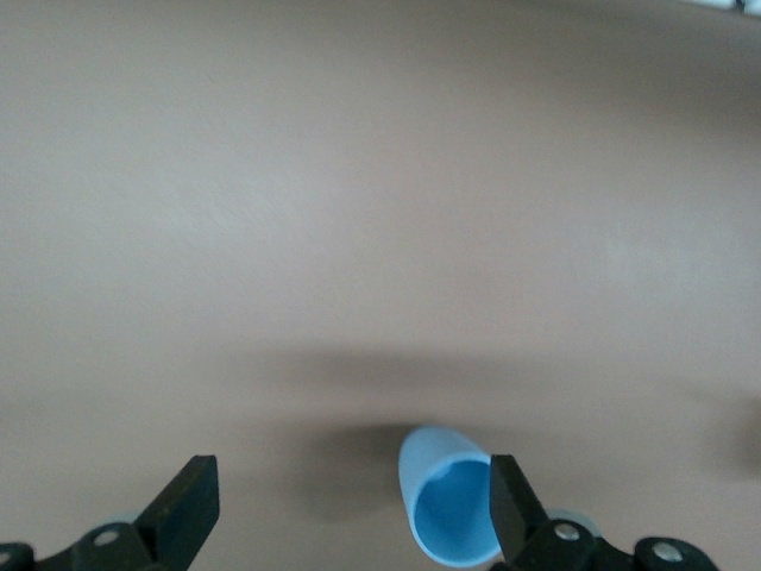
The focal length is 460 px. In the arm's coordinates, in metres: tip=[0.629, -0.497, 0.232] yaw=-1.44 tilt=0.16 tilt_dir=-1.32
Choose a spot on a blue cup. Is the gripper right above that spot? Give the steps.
Blue cup: at (450, 540)
Spot straight below the gripper: (329, 345)
Error right in the image ~ 0.075 m
Error up in the image ~ -0.124 m
Image right, in the arm's axes = (cos(yaw), sin(yaw)) = (cos(-1.44), sin(-1.44)) = (0.130, -0.991)
Image up, in the arm's axes = (-sin(yaw), cos(yaw)) = (0.991, 0.130)
Move = error right * image right + error up * image up = 0.075 * (0.130, -0.991) + (-0.124) * (0.991, 0.130) = (-0.113, -0.090) m
New position = tip + move = (0.629, -0.497) + (-0.113, -0.090) = (0.516, -0.587) m
Distance to move = sqrt((-0.113)**2 + (-0.090)**2) = 0.144 m
Lined up (within 0.02 m)? 0.144 >= 0.02, so no
